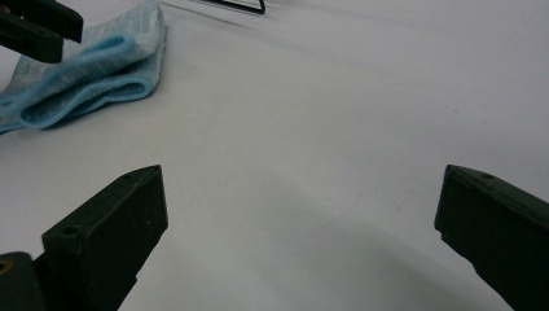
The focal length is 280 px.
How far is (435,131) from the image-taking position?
6.28 inches

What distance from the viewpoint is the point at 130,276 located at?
0.072 m

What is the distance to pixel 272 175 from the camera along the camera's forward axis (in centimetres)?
16.5

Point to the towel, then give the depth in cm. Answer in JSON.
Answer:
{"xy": [91, 71], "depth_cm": 22.5}

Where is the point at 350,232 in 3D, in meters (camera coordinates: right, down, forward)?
(0.037, 0.037, 0.135)

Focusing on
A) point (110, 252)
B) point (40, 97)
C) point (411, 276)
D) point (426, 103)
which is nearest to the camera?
point (110, 252)

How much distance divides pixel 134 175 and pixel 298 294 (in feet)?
0.283

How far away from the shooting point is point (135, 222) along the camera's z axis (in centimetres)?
7.4

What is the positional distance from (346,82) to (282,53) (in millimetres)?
68

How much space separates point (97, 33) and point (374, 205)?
0.336m

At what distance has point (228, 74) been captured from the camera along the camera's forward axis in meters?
0.238

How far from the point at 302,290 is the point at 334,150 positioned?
3.11 inches

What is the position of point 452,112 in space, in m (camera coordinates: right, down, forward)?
(0.106, -0.026, 0.165)

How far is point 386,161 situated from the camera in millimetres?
154

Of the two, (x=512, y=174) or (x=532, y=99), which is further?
(x=532, y=99)

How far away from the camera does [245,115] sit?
7.91 inches

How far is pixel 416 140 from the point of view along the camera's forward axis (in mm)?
159

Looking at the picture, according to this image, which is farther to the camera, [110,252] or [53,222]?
[53,222]
